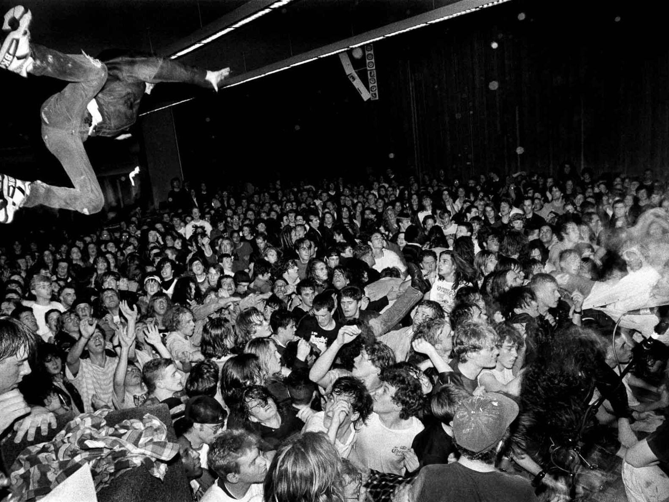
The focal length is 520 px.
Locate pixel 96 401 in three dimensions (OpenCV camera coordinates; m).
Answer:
(-1.66, 1.05, 3.60)

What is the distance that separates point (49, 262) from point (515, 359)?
21.1ft

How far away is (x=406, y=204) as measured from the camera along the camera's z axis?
31.1ft

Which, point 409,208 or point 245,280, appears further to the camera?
point 409,208

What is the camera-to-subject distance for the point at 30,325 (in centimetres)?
406

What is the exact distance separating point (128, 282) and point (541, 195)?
6.08m

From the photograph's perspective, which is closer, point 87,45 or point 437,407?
point 437,407

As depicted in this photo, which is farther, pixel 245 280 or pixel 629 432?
pixel 245 280

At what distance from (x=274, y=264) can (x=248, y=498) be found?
12.1 ft

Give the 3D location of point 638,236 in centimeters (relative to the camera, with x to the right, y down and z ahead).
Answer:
(280, -13, 488)

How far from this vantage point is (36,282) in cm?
475

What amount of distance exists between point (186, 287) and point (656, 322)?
13.2 ft

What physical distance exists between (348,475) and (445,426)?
542 millimetres

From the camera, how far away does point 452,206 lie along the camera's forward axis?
877cm

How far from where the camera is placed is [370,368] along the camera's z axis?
10.0 ft

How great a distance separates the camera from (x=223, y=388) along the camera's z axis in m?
2.91

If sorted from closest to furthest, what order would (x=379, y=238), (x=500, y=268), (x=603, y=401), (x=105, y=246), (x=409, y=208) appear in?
(x=603, y=401), (x=500, y=268), (x=379, y=238), (x=105, y=246), (x=409, y=208)

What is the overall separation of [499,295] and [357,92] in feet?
45.0

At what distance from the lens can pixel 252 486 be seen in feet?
7.29

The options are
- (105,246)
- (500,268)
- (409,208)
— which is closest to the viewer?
(500,268)

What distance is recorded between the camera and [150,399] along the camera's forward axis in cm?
313

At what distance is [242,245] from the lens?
7.03 meters

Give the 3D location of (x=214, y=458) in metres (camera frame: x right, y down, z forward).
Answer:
(-0.49, 0.84, 2.11)
